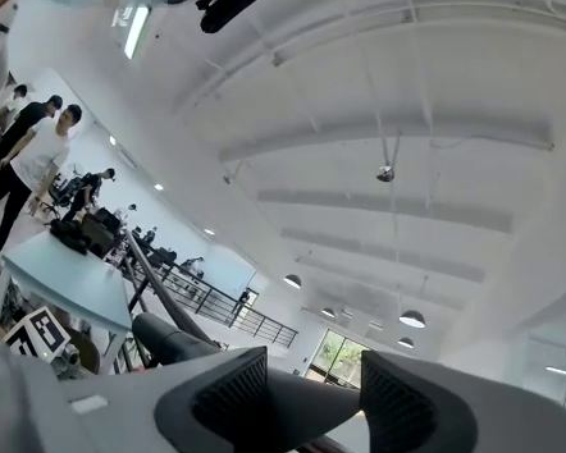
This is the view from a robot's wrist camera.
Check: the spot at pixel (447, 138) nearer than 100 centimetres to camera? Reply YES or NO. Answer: NO.
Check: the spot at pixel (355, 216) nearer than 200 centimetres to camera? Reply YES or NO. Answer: NO.
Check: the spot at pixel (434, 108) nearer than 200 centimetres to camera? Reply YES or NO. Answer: NO.
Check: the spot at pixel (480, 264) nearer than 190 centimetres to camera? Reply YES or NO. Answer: NO.
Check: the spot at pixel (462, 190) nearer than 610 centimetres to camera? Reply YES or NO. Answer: YES.
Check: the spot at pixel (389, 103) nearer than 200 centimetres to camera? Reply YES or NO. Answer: NO.
